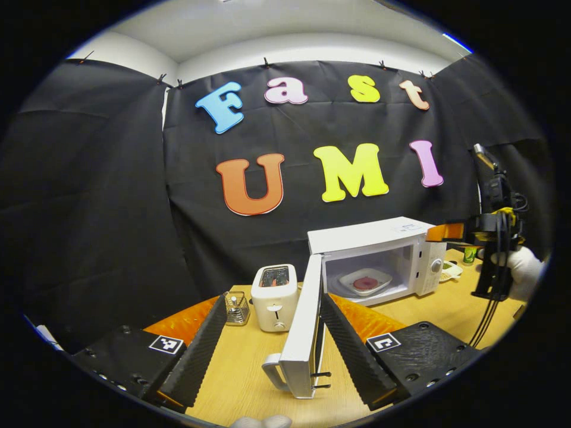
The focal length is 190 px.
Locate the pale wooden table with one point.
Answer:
(245, 368)

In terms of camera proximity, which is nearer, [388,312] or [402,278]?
[388,312]

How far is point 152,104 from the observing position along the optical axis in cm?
63.4

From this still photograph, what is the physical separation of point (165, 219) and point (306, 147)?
2.355 feet

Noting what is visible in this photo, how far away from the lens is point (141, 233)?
0.59 m

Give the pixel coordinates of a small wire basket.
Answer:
(236, 307)

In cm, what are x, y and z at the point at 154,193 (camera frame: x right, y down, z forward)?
(-56.1, -10.3, 67.3)

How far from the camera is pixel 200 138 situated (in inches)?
30.49

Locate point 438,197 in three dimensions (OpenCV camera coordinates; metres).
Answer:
(0.804, -0.105, 0.759)

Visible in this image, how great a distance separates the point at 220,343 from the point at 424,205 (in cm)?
105.4

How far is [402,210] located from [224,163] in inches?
34.00

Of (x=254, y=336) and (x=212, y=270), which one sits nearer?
(x=254, y=336)

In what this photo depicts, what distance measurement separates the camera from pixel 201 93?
2.478ft

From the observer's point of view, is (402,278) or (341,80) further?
(341,80)

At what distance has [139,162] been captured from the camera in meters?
0.60

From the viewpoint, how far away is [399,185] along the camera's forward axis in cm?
78.4

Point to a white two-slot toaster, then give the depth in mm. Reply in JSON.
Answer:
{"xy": [273, 298], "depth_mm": 395}

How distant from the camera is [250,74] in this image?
753 mm

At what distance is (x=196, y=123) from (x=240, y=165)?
364 millimetres

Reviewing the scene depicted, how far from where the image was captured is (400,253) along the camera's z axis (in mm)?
494

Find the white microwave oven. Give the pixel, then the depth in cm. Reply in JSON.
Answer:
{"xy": [374, 262], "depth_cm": 60.3}
